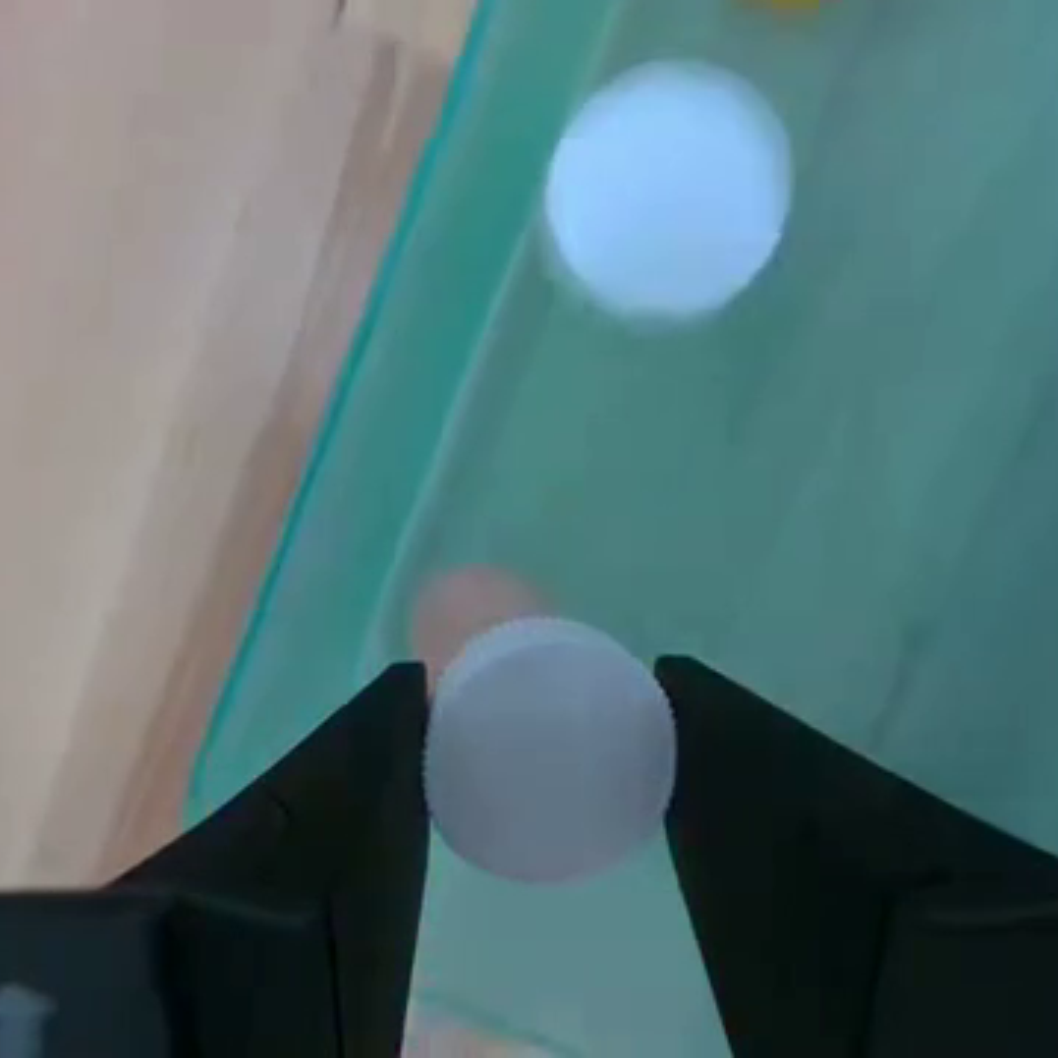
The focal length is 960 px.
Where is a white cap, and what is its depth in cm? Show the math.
Location: (549, 758)
Opposite edges: (551, 620), (551, 879)
Size in pixels = 879 - 620 = 259 px
Physical size ≈ 2.5 cm
Depth = focal length * physical size / size in pixels = 960 * 2.5 / 259 = 9.3 cm
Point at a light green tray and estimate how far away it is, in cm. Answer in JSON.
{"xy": [976, 493], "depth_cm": 16.6}
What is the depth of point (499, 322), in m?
0.171
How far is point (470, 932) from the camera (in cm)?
19.2
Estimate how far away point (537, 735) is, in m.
0.091
